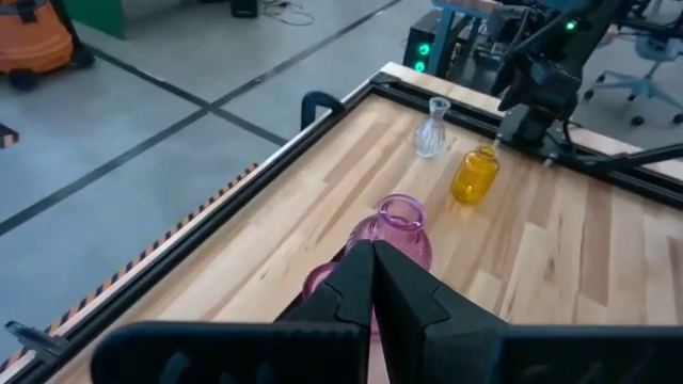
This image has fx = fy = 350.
[request] farther from camera: point 426,161 or point 122,26?
[a] point 122,26
[b] point 426,161
[reply] [a] point 122,26
[request] Report the depth value at point 311,241.
[a] 0.251 meters
[b] 0.525 meters
[reply] [b] 0.525 meters
[request] Tell me which of point 384,19 and point 250,75 is more distant from the lens.
[a] point 384,19
[b] point 250,75
[reply] [a] point 384,19
[request] Along the viewing direction, how far away is point 286,228?
[a] 0.251 meters
[b] 0.537 meters
[c] 0.117 meters
[d] 1.148 meters
[reply] [b] 0.537 meters
[request] Depth reading at point 353,296?
[a] 0.068 meters
[b] 0.036 meters
[reply] [a] 0.068 meters
